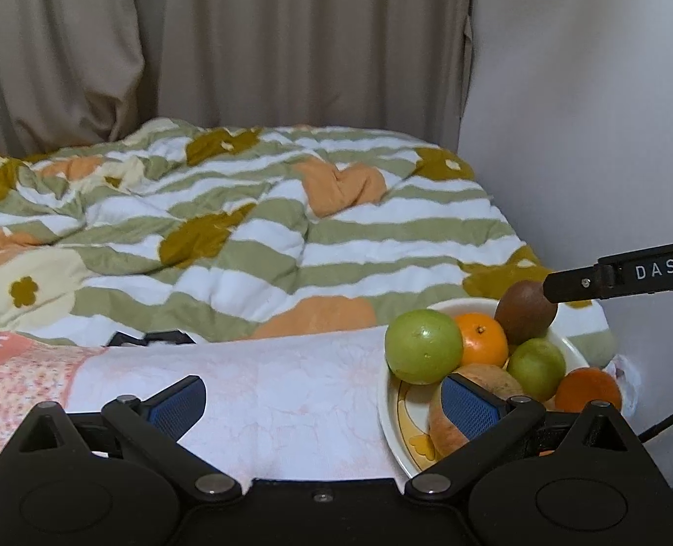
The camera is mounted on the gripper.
What's the camera's distance to the smaller green fruit at x=535, y=368? I need it in centimetres. Tell me briefly.
Answer:
Maybe 25.1 centimetres.
Find the distance between the pink-and-white towel at x=251, y=395 and the camera. I need it in centimetres. Answer in a sentence.
Answer:
The pink-and-white towel at x=251, y=395 sits about 26.6 centimetres away.
Find the depth of the green apple at x=422, y=346. I need it in centimetres. Tell me briefly.
Answer:
Approximately 23.6 centimetres.
How far off is the brown kiwi at x=523, y=311 from the white plate at x=390, y=436? I need it in centimetres. Tell me briefly.
Answer:
approx 14.8 centimetres
Is the surface at x=469, y=64 nearer to the camera than the brown kiwi at x=523, y=311, or the other way round? Answer in a sentence.
Answer:
The closer one is the brown kiwi at x=523, y=311.
How far away from the viewer does the striped flowered quilt at x=225, y=227 sit? I need it in centimetres. Tell me briefly.
Answer:
Maybe 68.0 centimetres.
Say whether the white wall at x=594, y=125 sits closer to the lens than the white plate at x=390, y=436 does.
Answer:
nope
i need the depth for the surface at x=142, y=332
I need it in centimetres. Tell me briefly.
Answer:
Around 49.6 centimetres.
